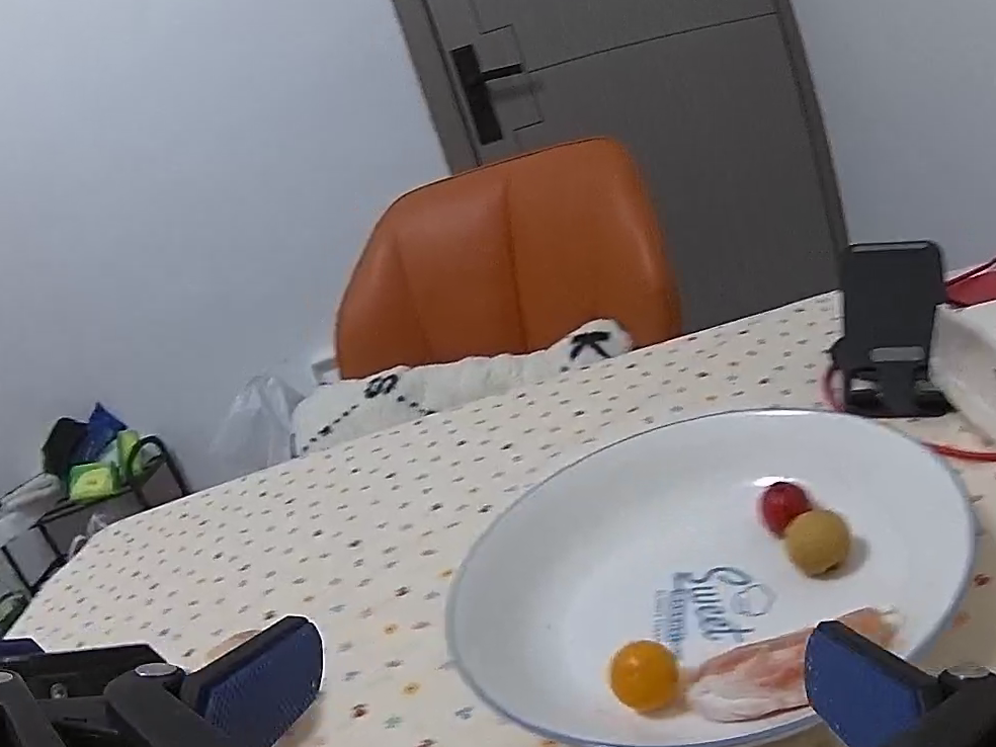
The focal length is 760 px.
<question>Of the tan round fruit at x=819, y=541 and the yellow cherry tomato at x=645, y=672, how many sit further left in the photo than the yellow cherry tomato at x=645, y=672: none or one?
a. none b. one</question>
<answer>a.</answer>
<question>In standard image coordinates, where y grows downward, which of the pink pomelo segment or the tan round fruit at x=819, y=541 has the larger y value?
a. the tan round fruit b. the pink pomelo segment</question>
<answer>b.</answer>
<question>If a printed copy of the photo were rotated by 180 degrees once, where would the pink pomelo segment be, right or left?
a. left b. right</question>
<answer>a.</answer>
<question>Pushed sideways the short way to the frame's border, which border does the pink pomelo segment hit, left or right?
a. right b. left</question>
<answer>a.</answer>
